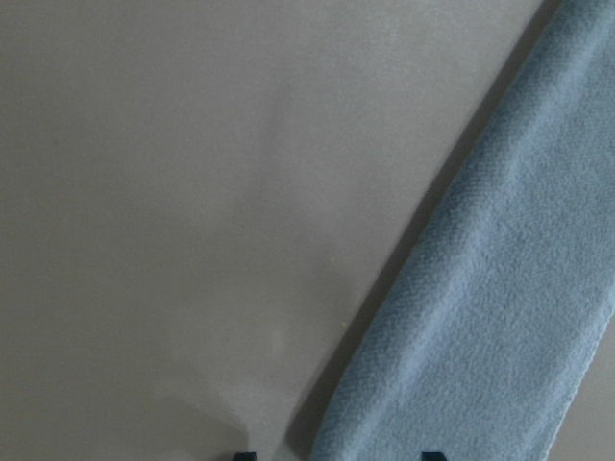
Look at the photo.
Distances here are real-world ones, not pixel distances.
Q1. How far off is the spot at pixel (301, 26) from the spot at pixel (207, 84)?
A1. ~38 mm

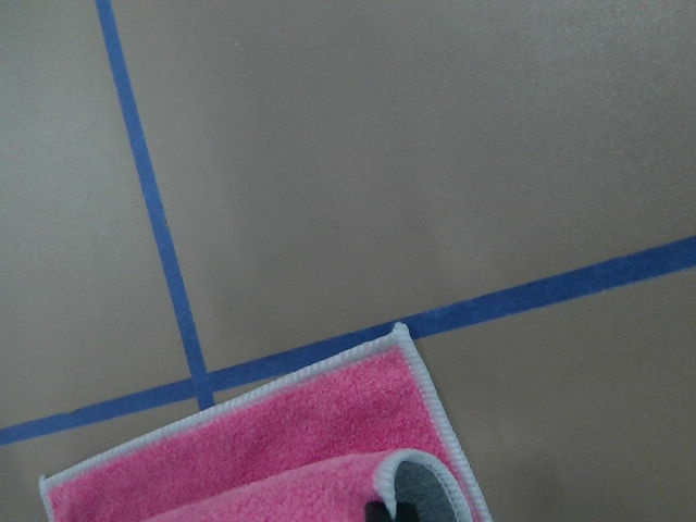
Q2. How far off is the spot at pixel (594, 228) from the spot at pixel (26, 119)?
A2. ~319 mm

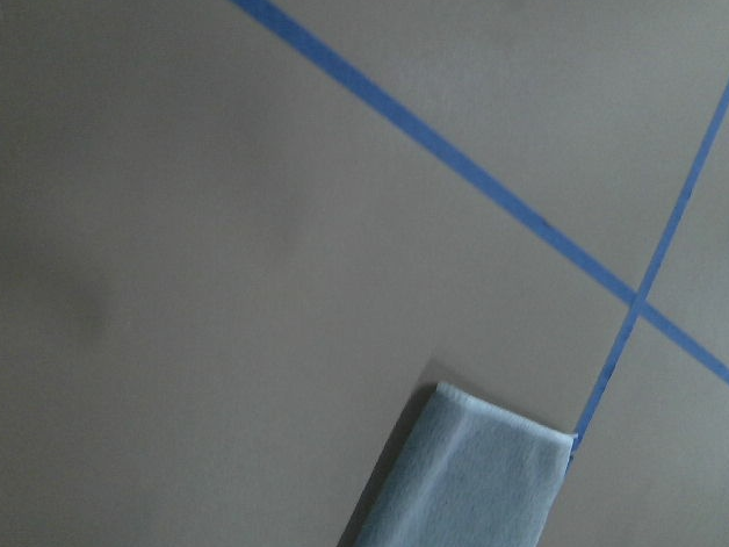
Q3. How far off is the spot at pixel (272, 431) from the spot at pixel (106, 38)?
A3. ~174 mm

